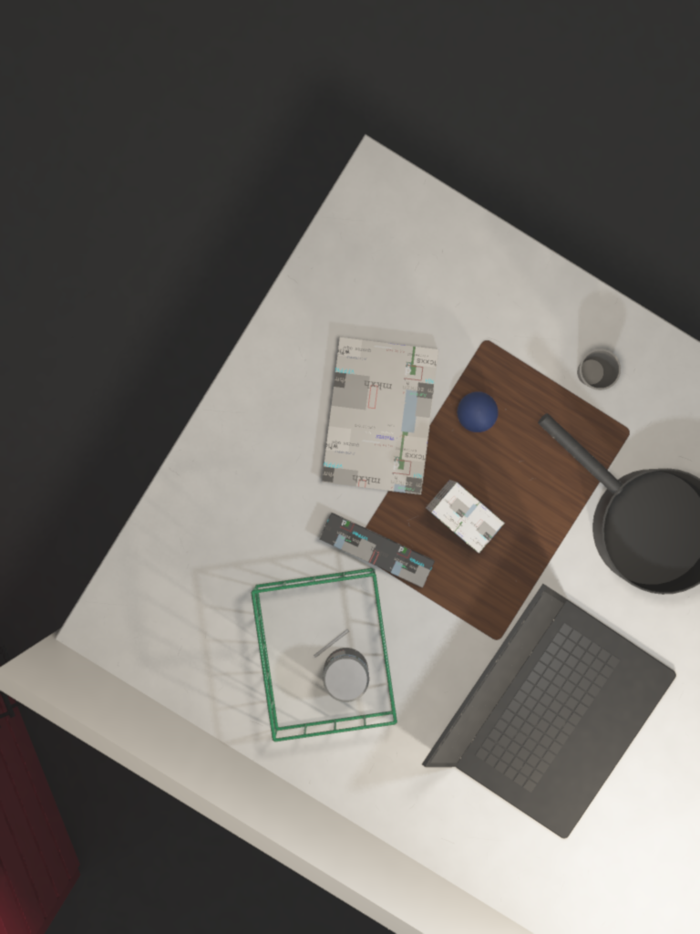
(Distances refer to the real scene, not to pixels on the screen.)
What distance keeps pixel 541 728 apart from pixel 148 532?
2.381 ft

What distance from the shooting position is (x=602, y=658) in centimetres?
256.8

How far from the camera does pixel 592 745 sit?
8.434ft

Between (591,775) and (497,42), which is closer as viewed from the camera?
(591,775)

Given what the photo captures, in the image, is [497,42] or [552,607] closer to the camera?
[552,607]

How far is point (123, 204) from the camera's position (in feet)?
10.625

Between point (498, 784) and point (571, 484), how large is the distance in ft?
1.672

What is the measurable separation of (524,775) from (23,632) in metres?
1.196

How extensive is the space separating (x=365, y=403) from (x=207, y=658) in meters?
0.495

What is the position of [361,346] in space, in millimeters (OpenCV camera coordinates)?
(19, -197, 2544)

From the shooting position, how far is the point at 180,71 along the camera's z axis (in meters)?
3.235

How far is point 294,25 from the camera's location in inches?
127.33

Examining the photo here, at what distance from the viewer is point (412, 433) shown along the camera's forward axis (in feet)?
8.354

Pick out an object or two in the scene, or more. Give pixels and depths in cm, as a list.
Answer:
- box (465, 515): 241.2 cm
- book (380, 415): 254.6 cm

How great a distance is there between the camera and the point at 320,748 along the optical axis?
258.1cm

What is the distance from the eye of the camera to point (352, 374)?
8.348 ft

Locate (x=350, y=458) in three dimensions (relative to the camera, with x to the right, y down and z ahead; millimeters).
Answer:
(1, -14, 2547)
